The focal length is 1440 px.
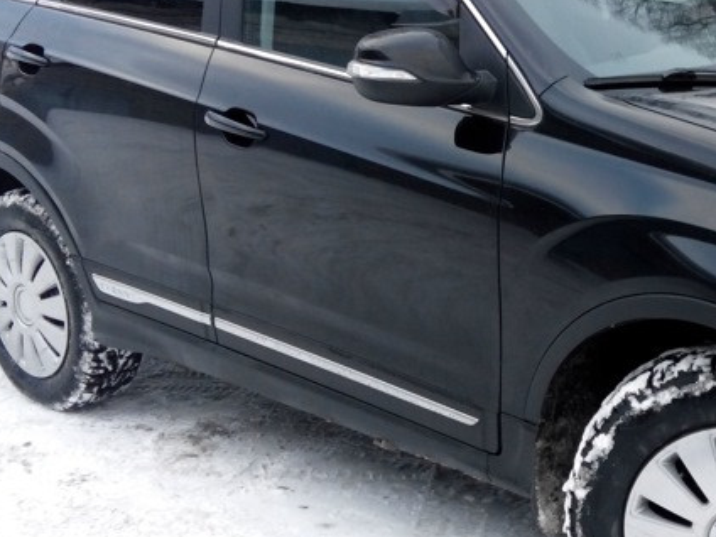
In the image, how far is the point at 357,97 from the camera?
3.55m

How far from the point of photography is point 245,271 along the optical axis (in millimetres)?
3893

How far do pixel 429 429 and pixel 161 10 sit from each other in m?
1.50

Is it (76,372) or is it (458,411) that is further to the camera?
(76,372)

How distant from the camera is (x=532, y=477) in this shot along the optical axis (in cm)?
331

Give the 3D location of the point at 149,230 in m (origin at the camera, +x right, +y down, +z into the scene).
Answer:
(-0.59, -0.11, 4.18)

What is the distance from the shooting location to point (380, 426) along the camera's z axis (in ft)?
12.0

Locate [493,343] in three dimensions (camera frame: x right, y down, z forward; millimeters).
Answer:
(310, 172, 3289)

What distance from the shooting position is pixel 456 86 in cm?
320

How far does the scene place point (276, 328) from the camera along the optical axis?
12.6 ft

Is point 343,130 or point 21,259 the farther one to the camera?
point 21,259

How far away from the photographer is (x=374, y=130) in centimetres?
349

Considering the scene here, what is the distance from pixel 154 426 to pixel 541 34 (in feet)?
6.76

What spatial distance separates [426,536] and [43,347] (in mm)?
1588

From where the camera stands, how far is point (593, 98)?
311cm

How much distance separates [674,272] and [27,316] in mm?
2595

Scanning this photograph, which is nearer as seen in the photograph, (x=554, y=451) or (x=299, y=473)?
(x=554, y=451)

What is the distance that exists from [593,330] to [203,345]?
141cm

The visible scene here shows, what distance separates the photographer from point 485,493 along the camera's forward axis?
13.4ft

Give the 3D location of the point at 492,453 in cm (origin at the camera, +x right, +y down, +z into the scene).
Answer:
(32, 43, 339)

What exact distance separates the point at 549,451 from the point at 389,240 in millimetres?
632
